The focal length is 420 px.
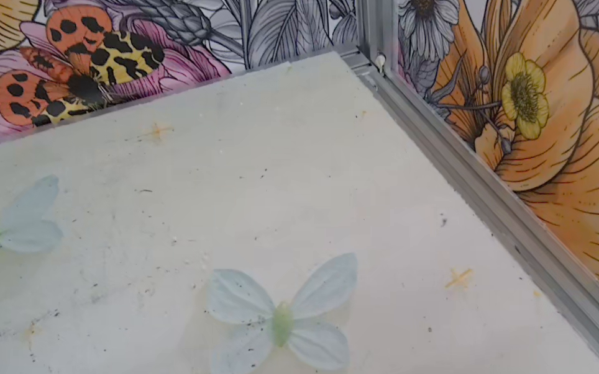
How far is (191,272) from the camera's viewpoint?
317mm

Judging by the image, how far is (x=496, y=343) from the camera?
0.232 m

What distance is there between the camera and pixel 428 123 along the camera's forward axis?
0.457 meters

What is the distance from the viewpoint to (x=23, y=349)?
29.6cm

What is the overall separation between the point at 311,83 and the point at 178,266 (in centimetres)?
23.3

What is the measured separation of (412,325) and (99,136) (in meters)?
0.337

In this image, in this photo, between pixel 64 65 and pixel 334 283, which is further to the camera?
pixel 64 65

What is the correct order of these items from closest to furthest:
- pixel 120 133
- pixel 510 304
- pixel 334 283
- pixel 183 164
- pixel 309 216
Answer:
pixel 510 304
pixel 334 283
pixel 309 216
pixel 183 164
pixel 120 133

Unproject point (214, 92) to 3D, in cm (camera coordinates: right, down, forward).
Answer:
(-7.8, -8.3, 47.8)

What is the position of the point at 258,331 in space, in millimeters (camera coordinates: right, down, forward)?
(-26, 88, 272)

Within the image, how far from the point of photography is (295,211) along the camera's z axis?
1.127ft

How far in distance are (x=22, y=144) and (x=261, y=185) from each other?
22.8cm

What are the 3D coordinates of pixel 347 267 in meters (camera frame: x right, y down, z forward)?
(0.034, 0.054, 0.296)

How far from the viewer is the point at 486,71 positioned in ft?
1.248

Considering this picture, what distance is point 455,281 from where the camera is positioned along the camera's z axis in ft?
0.883

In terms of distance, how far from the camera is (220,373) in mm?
256

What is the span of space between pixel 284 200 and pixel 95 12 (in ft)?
0.831

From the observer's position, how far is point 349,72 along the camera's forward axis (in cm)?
47.5

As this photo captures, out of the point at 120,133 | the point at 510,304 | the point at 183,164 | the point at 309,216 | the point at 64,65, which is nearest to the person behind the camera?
the point at 510,304

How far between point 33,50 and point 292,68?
0.743 feet

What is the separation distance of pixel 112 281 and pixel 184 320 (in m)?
0.066

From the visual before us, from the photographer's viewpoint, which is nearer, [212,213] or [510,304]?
[510,304]

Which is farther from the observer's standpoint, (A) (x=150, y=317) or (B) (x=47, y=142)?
(B) (x=47, y=142)
